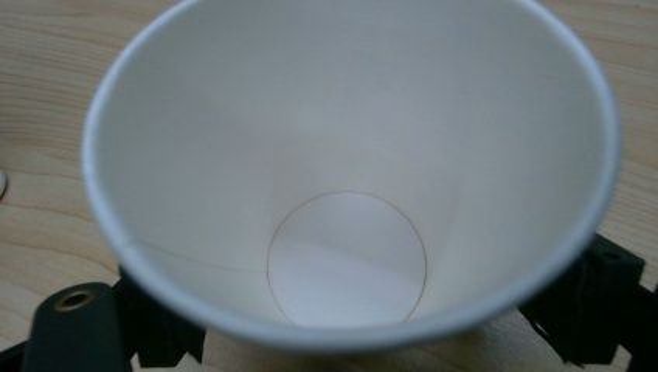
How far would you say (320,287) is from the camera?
106 mm

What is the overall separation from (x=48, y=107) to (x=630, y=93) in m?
0.272

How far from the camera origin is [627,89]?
15.1 centimetres

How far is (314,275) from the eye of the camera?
0.108m

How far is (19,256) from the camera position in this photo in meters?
0.123

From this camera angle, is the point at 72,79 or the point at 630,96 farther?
the point at 72,79

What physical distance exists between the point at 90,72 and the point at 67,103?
23 mm

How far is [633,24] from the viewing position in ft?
0.574

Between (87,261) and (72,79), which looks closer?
(87,261)

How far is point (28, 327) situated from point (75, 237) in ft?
0.103

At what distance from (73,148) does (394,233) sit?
0.144m

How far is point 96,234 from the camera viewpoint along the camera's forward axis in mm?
125

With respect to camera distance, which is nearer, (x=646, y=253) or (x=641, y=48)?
(x=646, y=253)

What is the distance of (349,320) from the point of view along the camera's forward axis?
0.331ft

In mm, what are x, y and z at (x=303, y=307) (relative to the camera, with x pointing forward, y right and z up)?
(95, -7, -34)

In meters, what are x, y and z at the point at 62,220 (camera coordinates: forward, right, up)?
(0.129, -0.103, -0.014)

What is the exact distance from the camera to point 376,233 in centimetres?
11.4
